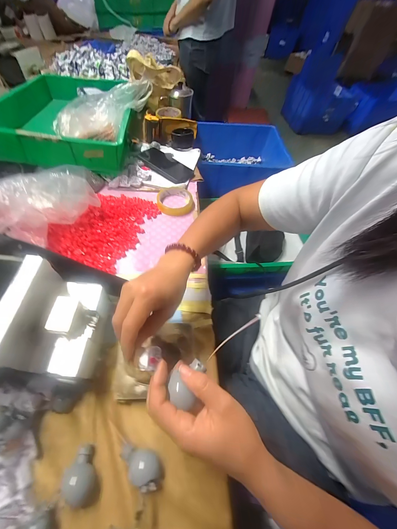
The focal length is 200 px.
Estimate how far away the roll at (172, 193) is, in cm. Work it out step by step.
Edge pixels: (156, 202), (194, 202)
True size ≈ 9.4 cm
Size in the image = 194 − 156 = 38 px
Distance = focal length × true size / size in the image = 200 × 9.4 / 38 = 49.5 cm
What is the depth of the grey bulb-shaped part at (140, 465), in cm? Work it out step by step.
Edge pixels: (142, 447), (142, 492)
True size ≈ 5.4 cm
Size in the image = 492 − 447 = 45 px
Distance = focal length × true size / size in the image = 200 × 5.4 / 45 = 24.0 cm
